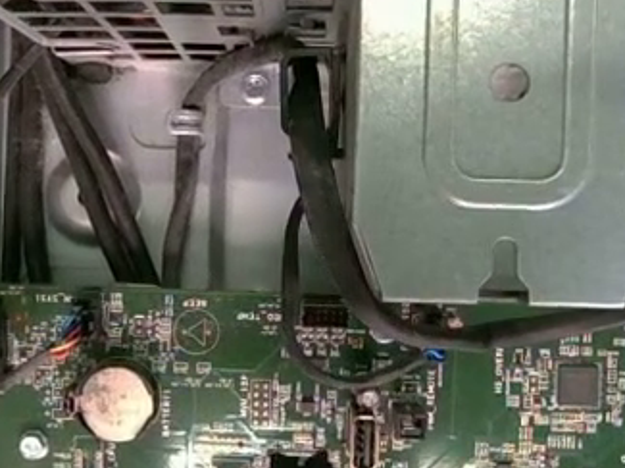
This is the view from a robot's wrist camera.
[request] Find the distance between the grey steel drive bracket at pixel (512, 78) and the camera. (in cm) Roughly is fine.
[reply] Close to 12 cm.
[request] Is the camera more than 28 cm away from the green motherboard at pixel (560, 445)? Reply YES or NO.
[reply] NO
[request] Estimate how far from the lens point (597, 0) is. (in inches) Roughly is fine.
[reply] Close to 5 in.
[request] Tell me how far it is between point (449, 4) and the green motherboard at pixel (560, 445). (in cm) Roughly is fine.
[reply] It comes to 14 cm.
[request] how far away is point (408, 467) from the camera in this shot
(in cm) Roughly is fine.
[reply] It's roughly 21 cm from the lens.
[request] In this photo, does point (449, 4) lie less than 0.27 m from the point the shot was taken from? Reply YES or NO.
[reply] YES
